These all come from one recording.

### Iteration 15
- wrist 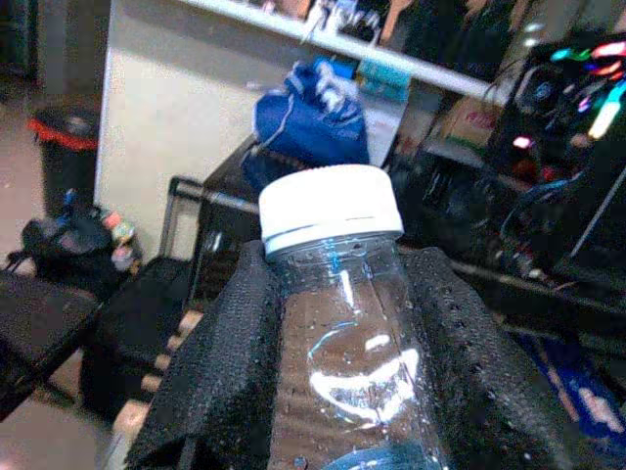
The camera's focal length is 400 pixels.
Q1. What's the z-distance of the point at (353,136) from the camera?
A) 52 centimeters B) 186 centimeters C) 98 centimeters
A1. C)

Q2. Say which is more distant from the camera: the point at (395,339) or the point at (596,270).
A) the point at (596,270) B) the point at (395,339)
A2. A)

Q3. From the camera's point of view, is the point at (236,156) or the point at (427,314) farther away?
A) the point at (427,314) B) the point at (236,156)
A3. B)


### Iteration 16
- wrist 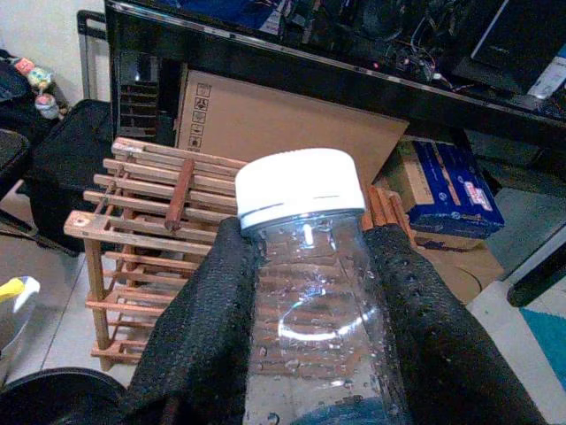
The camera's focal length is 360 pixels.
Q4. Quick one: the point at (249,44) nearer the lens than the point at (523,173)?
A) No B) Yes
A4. B)

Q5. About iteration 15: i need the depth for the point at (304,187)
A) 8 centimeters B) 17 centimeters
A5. A)


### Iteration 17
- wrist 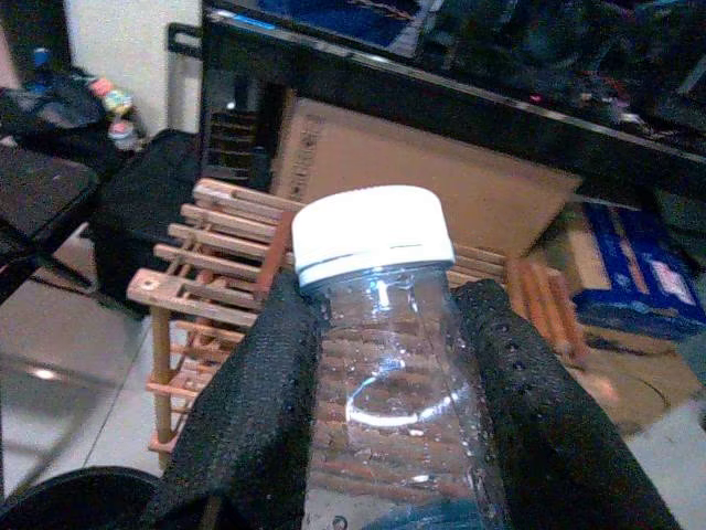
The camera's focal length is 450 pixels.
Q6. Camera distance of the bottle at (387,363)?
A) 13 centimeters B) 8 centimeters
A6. B)

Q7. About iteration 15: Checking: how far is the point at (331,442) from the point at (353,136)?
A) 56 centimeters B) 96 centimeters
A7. B)


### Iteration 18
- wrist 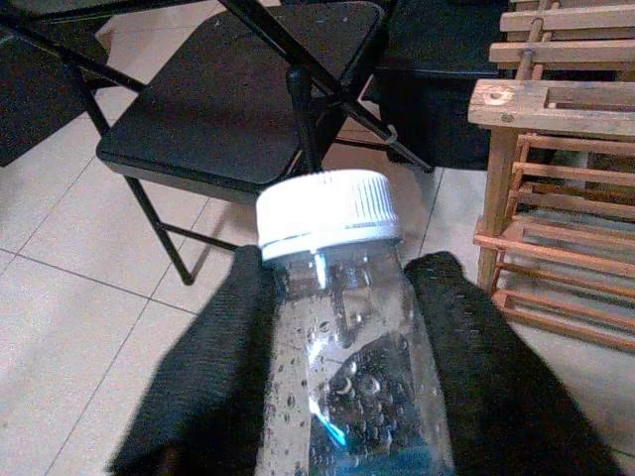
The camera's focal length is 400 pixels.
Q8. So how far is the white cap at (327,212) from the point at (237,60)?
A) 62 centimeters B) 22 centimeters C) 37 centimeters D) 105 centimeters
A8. A)

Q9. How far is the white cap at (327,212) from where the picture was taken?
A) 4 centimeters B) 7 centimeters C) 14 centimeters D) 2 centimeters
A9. B)

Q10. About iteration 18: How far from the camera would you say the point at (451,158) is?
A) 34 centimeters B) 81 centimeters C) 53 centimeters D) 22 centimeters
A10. B)

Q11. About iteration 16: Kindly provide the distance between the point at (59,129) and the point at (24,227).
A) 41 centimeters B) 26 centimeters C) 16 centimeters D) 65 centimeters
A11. A)

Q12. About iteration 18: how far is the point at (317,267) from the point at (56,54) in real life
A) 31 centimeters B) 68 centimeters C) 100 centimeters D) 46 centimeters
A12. B)

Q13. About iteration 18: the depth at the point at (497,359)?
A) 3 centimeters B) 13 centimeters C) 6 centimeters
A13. C)

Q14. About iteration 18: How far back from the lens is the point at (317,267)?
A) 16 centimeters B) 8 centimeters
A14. B)

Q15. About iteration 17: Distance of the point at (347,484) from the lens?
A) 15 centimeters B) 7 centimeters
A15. B)

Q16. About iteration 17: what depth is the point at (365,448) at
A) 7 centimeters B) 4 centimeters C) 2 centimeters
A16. A)

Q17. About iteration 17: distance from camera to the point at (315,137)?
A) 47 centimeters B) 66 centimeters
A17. B)

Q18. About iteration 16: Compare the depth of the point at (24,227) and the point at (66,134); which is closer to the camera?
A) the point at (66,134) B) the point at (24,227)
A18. B)

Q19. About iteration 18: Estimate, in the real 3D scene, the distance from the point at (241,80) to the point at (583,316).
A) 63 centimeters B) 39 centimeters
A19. A)

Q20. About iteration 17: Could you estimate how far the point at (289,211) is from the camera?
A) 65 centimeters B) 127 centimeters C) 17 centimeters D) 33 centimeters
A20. A)

